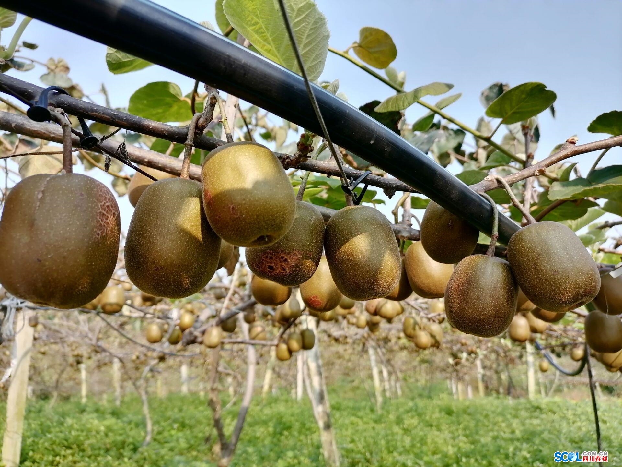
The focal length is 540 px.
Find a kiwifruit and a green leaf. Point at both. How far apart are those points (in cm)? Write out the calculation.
Kiwifruit: pixel (171, 240), depth: about 30.6 cm
Green leaf: pixel (412, 96), depth: about 47.4 cm
Gap in the image plane: about 20.9 cm
Depth gap = 47.4 - 30.6 = 16.8 cm
Total distance = sqrt(gap in the image plane^2 + depth gap^2) = sqrt(20.9^2 + 16.8^2) = 26.8 cm
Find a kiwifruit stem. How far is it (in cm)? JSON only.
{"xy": [189, 148], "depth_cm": 31.7}
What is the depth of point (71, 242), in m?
0.281
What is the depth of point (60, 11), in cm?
23.8
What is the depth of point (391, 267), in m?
0.374
